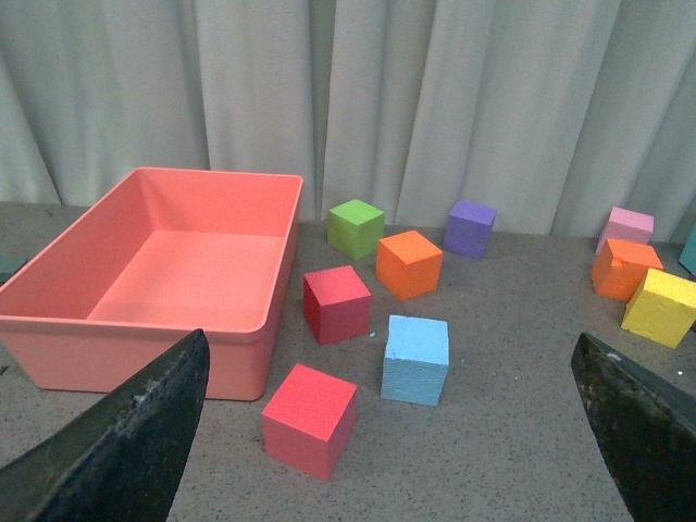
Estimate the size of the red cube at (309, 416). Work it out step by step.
Real size ≈ 8.1 cm
Edge pixels: (289, 464), (327, 374)
Size in the image = √((327 - 289)² + (464 - 374)²) = 98 px
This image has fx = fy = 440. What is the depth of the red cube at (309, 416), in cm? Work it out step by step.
Depth = focal length · real size / size in the image = 440 · 8.1 / 98 = 36.4 cm
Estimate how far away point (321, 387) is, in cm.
37.0
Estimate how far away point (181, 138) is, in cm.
69.5
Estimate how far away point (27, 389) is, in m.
0.424
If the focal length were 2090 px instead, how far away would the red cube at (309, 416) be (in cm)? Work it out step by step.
Depth = focal length · real size / size in the image = 2090 · 8.1 / 98 = 172.7 cm
